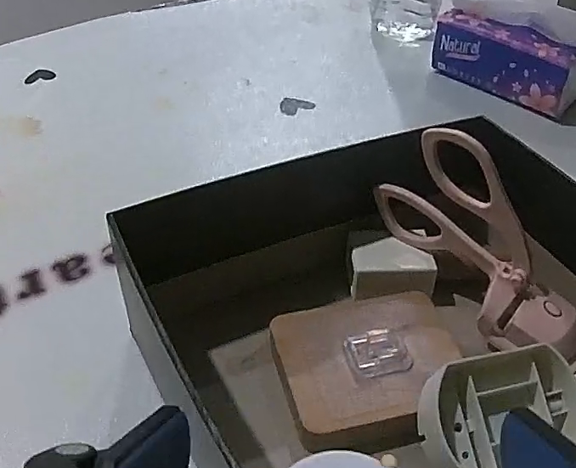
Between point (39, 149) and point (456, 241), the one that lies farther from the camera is point (39, 149).
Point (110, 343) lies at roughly 28 cm from the camera.
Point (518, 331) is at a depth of 26 cm.
